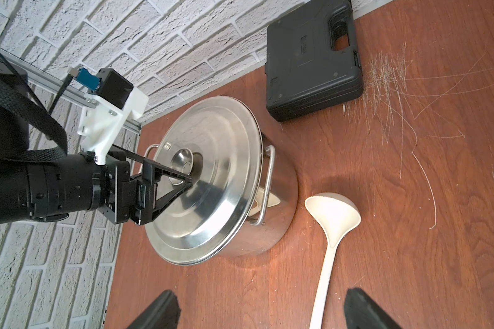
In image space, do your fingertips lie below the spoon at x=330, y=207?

Yes

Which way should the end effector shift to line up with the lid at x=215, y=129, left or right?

Left

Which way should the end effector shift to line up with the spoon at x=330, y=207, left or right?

Right

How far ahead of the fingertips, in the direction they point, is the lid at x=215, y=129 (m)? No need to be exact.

0.27 m

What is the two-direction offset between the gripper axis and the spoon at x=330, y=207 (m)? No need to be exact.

Right 0.10 m; down 0.09 m

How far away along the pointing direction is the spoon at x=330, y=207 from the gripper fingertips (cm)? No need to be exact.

22 cm

